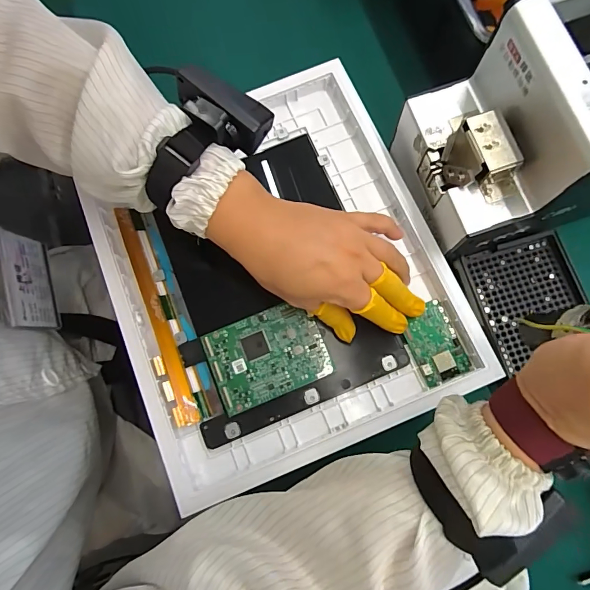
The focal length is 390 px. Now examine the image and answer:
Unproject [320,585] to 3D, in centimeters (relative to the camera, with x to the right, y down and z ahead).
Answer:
(1.5, 17.2, 23.3)

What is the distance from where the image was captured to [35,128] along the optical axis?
25.2 cm

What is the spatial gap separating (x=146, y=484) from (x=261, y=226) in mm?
397

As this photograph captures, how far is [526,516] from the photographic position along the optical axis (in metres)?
0.203

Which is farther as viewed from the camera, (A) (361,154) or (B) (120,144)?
(A) (361,154)

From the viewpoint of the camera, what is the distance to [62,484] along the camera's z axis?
0.913ft

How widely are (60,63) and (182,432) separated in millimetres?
272

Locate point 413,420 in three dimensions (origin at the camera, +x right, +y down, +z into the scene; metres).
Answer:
(0.091, 0.096, 0.303)

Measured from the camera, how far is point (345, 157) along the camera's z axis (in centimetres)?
37.3

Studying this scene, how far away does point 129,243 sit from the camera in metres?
0.352

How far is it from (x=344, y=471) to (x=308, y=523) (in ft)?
0.132

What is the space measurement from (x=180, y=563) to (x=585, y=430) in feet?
0.781

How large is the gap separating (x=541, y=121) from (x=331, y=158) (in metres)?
0.169

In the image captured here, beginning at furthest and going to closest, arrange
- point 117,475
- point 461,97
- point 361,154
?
point 117,475, point 361,154, point 461,97

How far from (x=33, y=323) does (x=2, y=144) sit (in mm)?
184

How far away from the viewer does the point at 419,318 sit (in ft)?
1.095

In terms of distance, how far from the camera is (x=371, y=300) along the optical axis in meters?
0.287

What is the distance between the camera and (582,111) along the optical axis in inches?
9.31

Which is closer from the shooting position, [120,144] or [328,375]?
[120,144]

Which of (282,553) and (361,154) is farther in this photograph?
(361,154)

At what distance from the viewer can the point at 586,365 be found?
0.169 metres

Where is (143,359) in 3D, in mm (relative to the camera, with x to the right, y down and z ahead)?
(-125, 53, 324)

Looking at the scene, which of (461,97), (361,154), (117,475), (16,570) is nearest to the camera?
(16,570)
